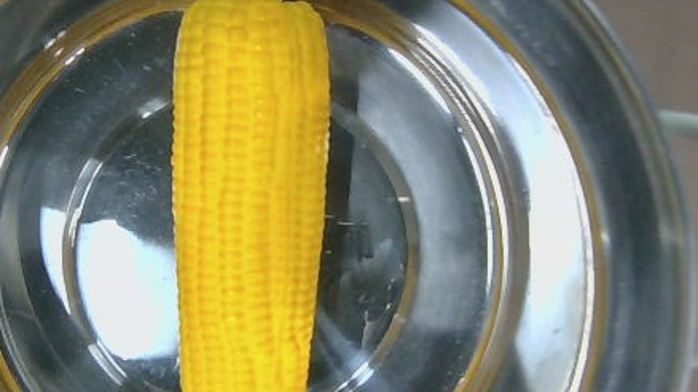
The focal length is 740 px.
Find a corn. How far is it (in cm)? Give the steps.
Pixel: (252, 260)
Edges: (174, 239), (322, 243)
Apparent size = sqrt((322 - 174)**2 + (243 - 239)**2) = 148 px
Physical size ~ 4.6 cm
Distance = focal length * physical size / apparent size = 740 * 4.6 / 148 = 23.0 cm
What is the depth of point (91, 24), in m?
0.246
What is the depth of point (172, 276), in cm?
28.1
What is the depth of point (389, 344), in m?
0.284
